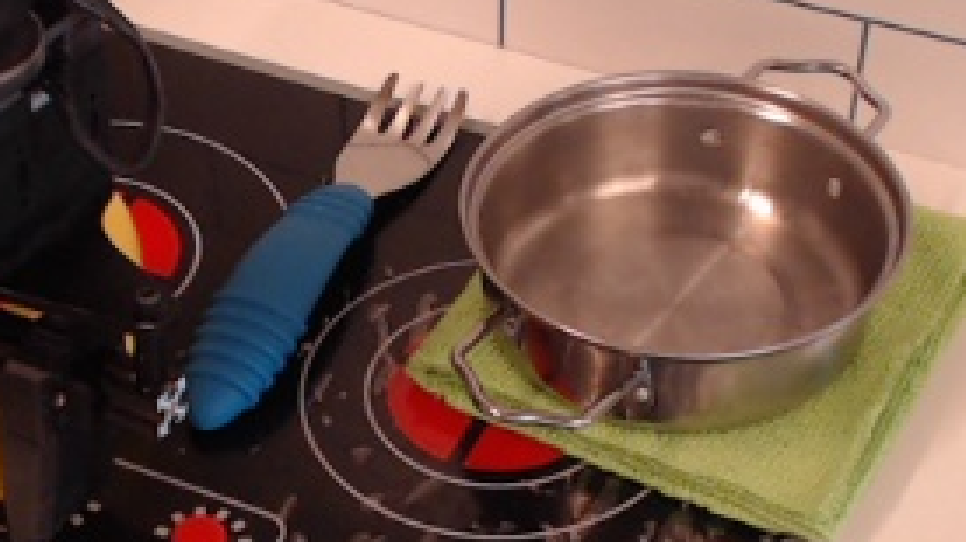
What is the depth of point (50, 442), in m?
0.428
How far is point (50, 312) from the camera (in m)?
0.414
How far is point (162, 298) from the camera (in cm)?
41.7
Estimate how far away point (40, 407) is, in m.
0.422
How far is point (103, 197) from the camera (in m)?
0.445
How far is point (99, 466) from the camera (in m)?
0.461
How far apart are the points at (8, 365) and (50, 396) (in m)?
0.013
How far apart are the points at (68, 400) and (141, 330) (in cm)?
2.8
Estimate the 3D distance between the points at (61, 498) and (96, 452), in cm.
1.2
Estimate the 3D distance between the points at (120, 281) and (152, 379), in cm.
2.0
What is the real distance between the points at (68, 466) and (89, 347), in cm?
3.7
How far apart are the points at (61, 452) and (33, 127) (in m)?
0.066
